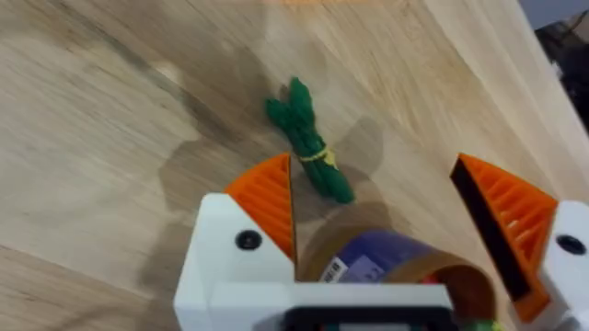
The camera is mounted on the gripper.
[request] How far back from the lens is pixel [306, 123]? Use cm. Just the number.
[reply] 22.9
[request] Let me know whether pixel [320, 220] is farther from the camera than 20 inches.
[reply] No
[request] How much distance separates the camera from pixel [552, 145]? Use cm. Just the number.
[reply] 41.3
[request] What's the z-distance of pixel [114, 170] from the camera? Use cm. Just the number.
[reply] 21.0
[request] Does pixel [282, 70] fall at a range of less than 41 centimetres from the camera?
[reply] Yes
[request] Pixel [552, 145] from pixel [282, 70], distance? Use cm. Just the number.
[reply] 37.2
